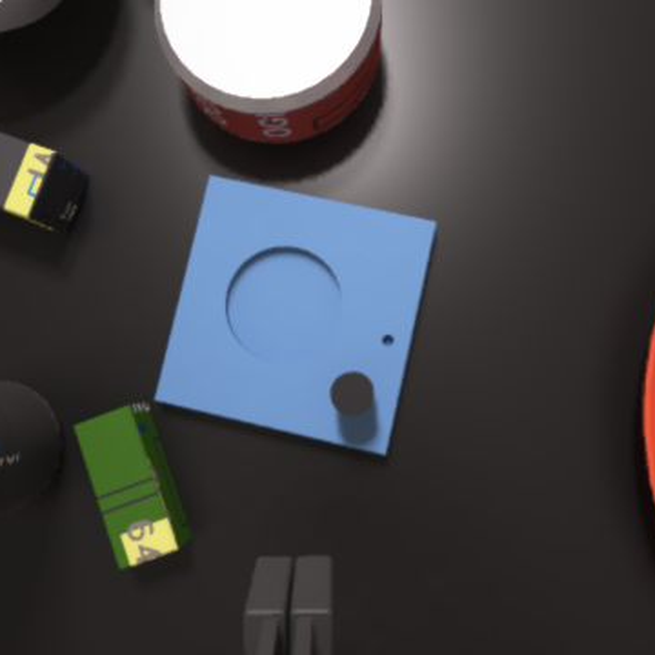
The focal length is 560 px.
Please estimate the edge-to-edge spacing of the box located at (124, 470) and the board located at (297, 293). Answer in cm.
0.6
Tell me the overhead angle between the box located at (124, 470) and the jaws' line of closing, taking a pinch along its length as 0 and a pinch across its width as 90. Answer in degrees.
70
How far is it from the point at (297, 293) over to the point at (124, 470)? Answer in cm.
9.4
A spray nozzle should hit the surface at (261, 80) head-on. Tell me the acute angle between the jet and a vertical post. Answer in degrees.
0
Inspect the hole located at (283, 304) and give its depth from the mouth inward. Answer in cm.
0.4
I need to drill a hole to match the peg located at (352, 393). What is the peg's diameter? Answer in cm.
1.6
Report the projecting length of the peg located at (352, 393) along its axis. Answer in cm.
2.0
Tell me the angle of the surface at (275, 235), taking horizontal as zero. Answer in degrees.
1
